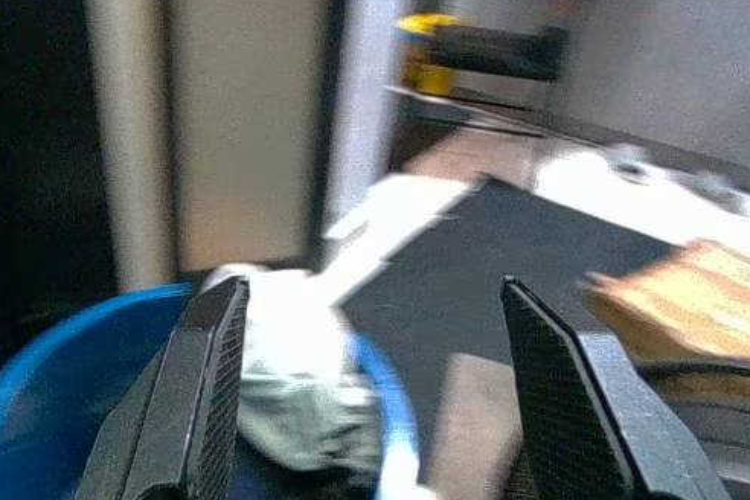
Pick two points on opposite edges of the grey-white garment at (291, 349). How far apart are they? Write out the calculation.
Actual span ≈ 17.0 cm
Edges: (273, 272), (321, 469)
Span in the image = √((321 − 273)² + (469 − 272)²) = 203 px
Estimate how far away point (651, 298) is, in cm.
111.9
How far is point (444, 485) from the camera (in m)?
0.978
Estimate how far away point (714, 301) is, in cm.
111.6
